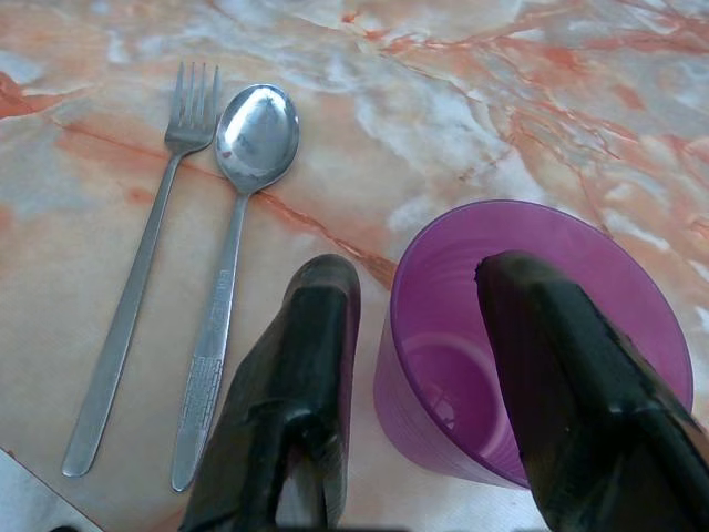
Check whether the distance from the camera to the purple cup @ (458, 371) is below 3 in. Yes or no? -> no
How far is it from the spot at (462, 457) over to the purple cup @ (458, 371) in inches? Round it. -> About 3 in, straight-line.
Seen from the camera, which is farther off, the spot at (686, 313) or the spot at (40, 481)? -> That's the spot at (686, 313).
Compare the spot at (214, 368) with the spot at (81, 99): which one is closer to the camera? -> The closer one is the spot at (214, 368).
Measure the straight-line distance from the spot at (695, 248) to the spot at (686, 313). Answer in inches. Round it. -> Just about 2 in.
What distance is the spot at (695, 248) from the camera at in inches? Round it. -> Roughly 10 in from the viewpoint.
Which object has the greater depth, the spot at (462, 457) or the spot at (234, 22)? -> Farther: the spot at (234, 22)
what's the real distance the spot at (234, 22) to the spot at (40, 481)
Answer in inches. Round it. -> Straight line: 10 in.
